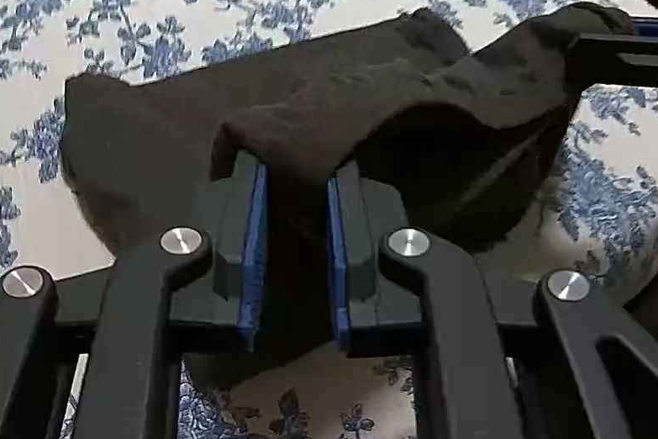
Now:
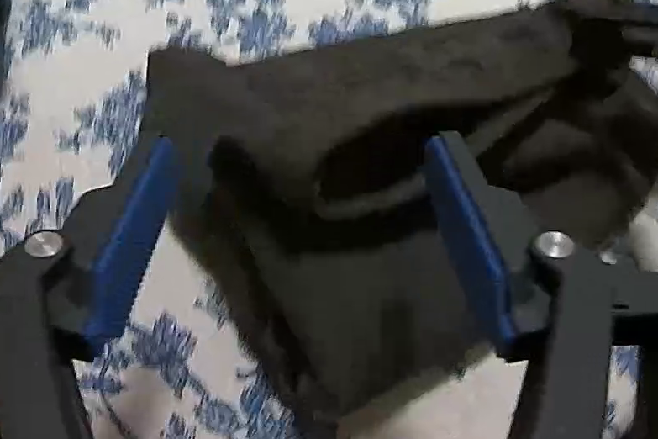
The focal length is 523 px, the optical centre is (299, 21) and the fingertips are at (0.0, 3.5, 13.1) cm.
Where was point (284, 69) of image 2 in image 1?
[174, 86]
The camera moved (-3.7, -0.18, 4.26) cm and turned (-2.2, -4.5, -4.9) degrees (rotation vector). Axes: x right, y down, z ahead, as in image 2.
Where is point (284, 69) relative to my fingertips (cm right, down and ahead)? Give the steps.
Same point in image 1: (174, 86)
Lens distortion: small
Corrected for the turn = (174, 86) rotated by (2.2, 4.5, 4.9) degrees = (213, 56)
Shift in x = 213 - 284 = -71 px
Pixels from centre = 213 - 299 = -86 px
Depth = (focal length × move right - pixels from centre × move ahead) / shift = (523 × (-3.7) - (-86) × 4.26) / (-71) = (-1935.1 - (-366.36)) / (-71) = -1568.74 / (-71) = 22.1 cm
Right of the camera = (x - centre x) × depth / focal length = (284 - 299) × 22.1 / 523 = -0.6 cm
Down from the camera = (y - centre y) × depth / focal length = (69 - 21) × 22.1 / 523 = 2.0 cm
From the fingertips = (right, down, depth) - fingertips = (-0.6, 2.0, 22.1) - (0.0, 3.5, 13.1) = (-0.6, -1.5, 9.0) cm
Between the fingers? no
